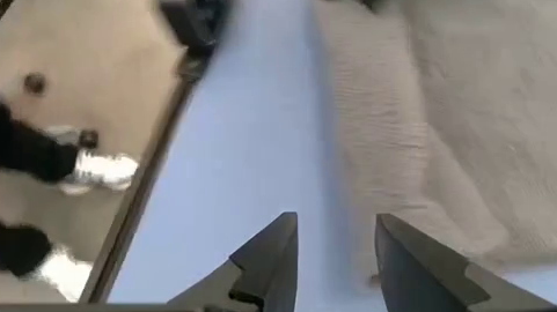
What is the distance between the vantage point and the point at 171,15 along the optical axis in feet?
0.869

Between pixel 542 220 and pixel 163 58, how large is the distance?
4.451 ft

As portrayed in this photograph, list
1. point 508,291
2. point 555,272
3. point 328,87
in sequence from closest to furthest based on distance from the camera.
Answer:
point 508,291 → point 555,272 → point 328,87

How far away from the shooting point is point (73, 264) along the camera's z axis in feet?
3.231

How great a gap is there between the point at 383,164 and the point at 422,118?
4.2 centimetres

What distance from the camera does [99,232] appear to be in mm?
1045

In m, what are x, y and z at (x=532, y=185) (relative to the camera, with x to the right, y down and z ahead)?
(0.154, 0.018, 0.217)

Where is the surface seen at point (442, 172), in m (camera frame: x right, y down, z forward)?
(0.102, 0.010, 0.226)

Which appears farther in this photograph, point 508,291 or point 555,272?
point 555,272

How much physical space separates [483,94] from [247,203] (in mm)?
179

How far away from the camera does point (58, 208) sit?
43.54 inches

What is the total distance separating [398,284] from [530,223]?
0.551 ft

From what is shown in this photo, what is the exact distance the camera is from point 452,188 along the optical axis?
0.221 metres

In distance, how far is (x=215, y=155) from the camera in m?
0.260

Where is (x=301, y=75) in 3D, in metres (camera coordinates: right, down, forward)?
(0.018, -0.061, 0.286)

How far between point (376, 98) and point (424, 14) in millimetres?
97

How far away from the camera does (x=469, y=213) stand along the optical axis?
21.2 centimetres

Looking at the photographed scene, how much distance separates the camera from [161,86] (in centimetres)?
130.8

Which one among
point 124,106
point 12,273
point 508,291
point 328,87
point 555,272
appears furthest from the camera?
point 124,106

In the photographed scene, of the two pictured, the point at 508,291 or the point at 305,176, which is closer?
the point at 508,291

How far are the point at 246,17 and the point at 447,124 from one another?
0.189 m

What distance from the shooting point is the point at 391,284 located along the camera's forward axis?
0.295ft
